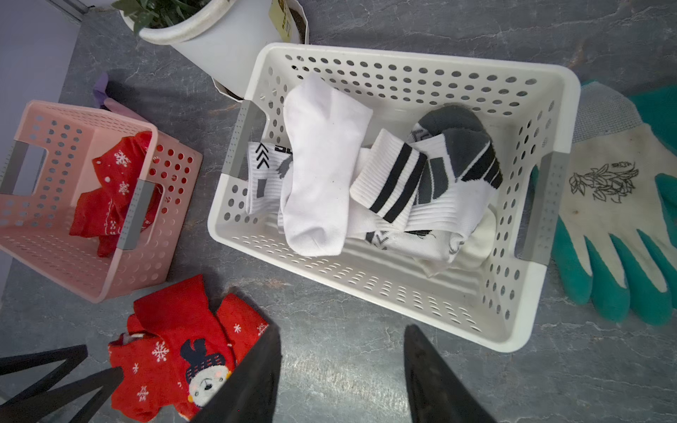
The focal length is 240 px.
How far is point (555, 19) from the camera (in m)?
0.266
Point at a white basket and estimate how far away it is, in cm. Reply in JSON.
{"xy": [402, 65], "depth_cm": 22.5}
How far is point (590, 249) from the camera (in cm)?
21.2
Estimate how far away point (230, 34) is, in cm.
23.7
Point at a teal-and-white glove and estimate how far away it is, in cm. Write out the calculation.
Location: (615, 205)
Edges: (614, 90), (614, 321)
Span in pixels = 321 − 90 = 231 px
Actual span ≈ 19.3 cm
Distance = focal length × actual span / span in pixels = 240 × 19.3 / 231 = 20.1 cm
